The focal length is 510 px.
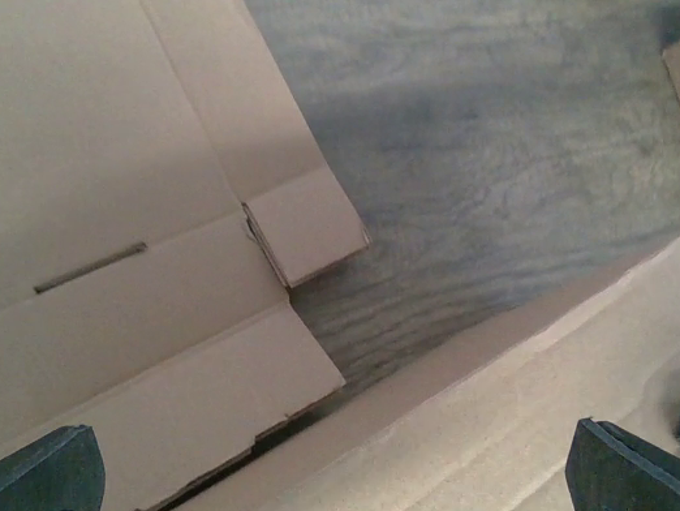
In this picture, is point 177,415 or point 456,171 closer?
point 177,415

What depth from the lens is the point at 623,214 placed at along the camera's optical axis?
0.44 meters

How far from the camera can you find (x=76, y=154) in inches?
10.95

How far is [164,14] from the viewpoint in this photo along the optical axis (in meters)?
0.31

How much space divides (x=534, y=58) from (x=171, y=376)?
38.9cm

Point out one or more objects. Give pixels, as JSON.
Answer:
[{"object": "cardboard panel", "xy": [496, 473]}]

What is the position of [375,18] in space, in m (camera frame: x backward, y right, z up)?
(-0.388, 0.027, 0.178)

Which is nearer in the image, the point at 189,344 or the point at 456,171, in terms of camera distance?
the point at 189,344

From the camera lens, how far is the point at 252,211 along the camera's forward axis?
0.31m

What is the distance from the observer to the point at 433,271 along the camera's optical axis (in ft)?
1.16

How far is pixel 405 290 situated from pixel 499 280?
79 mm

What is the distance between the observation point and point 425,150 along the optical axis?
376mm

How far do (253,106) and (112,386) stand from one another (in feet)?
0.60

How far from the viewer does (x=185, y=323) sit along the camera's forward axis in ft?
0.92

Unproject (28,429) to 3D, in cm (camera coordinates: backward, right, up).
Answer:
(-24.0, -15.1, -8.4)

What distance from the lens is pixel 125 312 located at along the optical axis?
0.27 m

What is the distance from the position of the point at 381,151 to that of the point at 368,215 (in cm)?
5.0

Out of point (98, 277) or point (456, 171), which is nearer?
point (98, 277)
